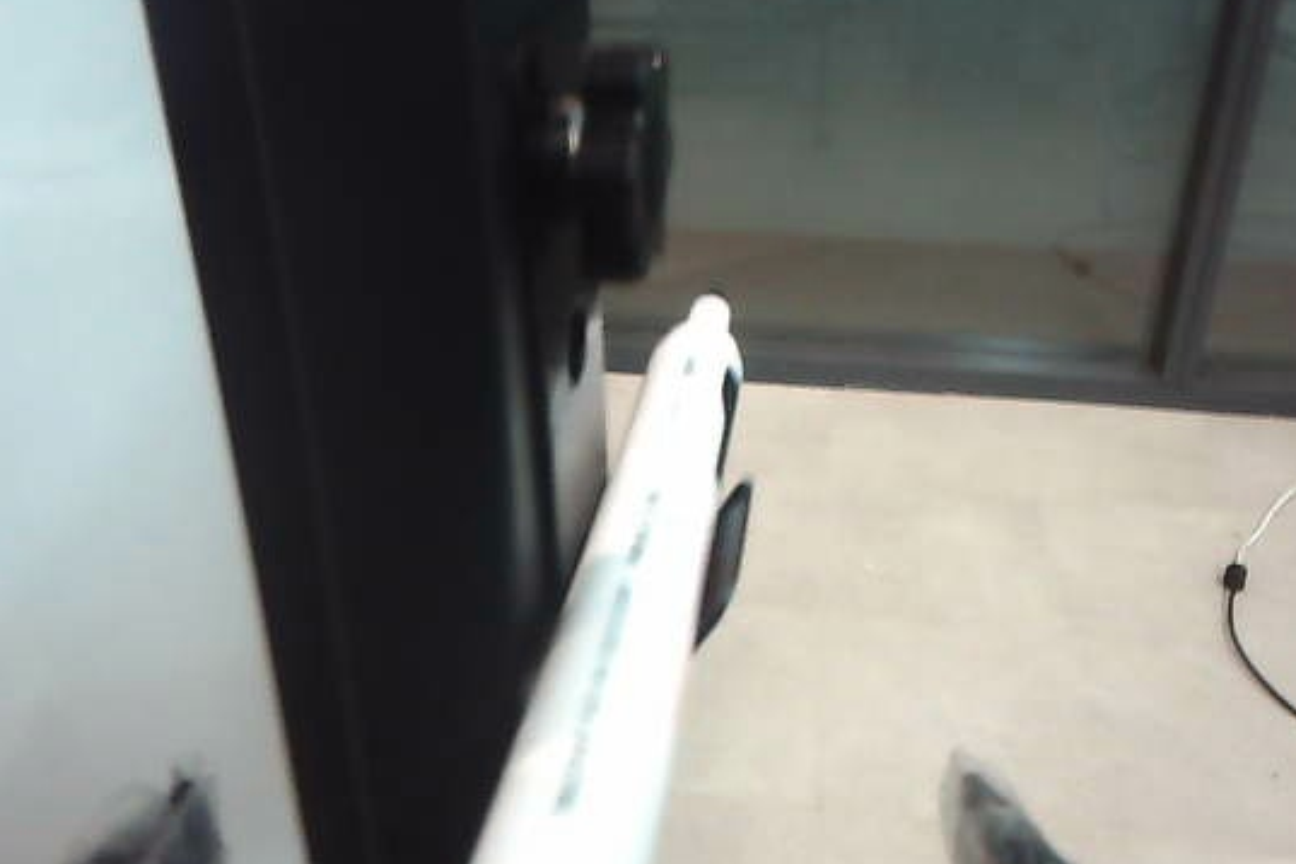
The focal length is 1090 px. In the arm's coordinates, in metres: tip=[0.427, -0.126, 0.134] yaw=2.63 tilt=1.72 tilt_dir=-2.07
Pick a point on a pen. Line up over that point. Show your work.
Pen: pixel (626, 616)
Where the gripper would land: (582, 795)
Offset right in the image ≈ 0.002 m
Offset up in the image ≈ 0.021 m
Image right, in the arm's axes = (cos(yaw), sin(yaw)) = (cos(2.63), sin(2.63)) = (-0.872, 0.490)
Image up, in the arm's axes = (-sin(yaw), cos(yaw)) = (-0.490, -0.872)
Move = offset right * image right + offset up * image up = 0.002 * (-0.872, 0.490) + 0.021 * (-0.490, -0.872) = (-0.012, -0.017) m
Goal = tip + move = (0.427, -0.126) + (-0.012, -0.017) = (0.415, -0.143) m
Distance to move = sqrt((-0.012)^2 + (-0.017)^2) = 0.021 m
Lined up to begin with (within 0.02 m)? 0.021 >= 0.02, so no
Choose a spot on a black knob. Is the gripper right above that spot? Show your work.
Black knob: pixel (616, 155)
Where the gripper would land: (582, 795)
Offset right in the image ≈ 0.000 m
Offset up in the image ≈ 0.024 m
Image right, in the arm's axes = (cos(yaw), sin(yaw)) = (cos(2.63), sin(2.63)) = (-0.872, 0.490)
Image up, in the arm's axes = (-sin(yaw), cos(yaw)) = (-0.490, -0.872)
Move = offset right * image right + offset up * image up = 0.000 * (-0.872, 0.490) + 0.024 * (-0.490, -0.872) = (-0.012, -0.021) m
Goal = tip + move = (0.427, -0.126) + (-0.012, -0.021) = (0.415, -0.147) m
Distance to move = sqrt((-0.012)^2 + (-0.021)^2) = 0.024 m
Lined up (within 0.02 m)? 0.024 >= 0.02, so no
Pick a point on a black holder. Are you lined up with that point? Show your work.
Black holder: pixel (720, 549)
Where the gripper would land: (582, 795)
Offset right in the image ≈ 0.012 m
Offset up in the image ≈ 0.040 m
Image right, in the arm's axes = (cos(yaw), sin(yaw)) = (cos(2.63), sin(2.63)) = (-0.872, 0.490)
Image up, in the arm's axes = (-sin(yaw), cos(yaw)) = (-0.490, -0.872)
Move = offset right * image right + offset up * image up = 0.012 * (-0.872, 0.490) + 0.040 * (-0.490, -0.872) = (-0.030, -0.029) m
Goal = tip + move = (0.427, -0.126) + (-0.030, -0.029) = (0.397, -0.155) m
Distance to move = sqrt((-0.030)^2 + (-0.029)^2) = 0.042 m
Lined up (within 0.02 m)? 0.042 >= 0.02, so no
